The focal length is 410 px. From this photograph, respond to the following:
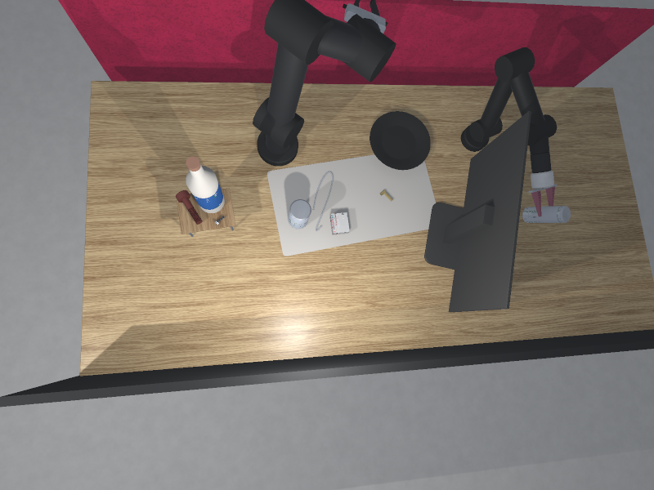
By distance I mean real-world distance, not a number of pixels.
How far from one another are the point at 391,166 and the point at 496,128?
1.208ft

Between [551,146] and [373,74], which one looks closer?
[373,74]

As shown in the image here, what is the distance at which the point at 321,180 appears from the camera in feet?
4.526

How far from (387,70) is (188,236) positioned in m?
0.995

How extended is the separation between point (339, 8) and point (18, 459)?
7.398 feet

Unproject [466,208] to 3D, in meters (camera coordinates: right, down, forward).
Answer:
(0.451, -0.118, 1.330)

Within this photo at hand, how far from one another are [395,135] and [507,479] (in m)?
1.823

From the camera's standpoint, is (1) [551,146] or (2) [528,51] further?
(1) [551,146]

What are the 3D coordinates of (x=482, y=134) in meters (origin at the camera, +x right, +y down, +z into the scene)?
(0.518, -0.369, 1.367)

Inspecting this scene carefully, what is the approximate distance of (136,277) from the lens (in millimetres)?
1249

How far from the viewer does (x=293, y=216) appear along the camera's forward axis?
122.5 centimetres

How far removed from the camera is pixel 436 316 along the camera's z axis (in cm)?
135.0

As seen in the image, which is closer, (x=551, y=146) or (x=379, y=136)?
(x=379, y=136)

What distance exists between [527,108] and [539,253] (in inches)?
20.16

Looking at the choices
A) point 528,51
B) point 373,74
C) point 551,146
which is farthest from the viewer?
point 551,146

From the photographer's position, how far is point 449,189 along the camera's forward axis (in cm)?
144.2

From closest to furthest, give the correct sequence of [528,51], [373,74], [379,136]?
1. [373,74]
2. [528,51]
3. [379,136]

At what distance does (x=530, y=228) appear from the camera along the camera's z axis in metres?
1.455

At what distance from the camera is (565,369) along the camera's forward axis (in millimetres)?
2225

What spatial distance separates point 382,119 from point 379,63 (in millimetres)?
495

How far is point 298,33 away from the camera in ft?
2.803

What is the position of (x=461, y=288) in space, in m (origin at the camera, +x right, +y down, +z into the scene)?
(0.402, 0.131, 1.228)

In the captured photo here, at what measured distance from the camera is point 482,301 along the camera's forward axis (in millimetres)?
1083
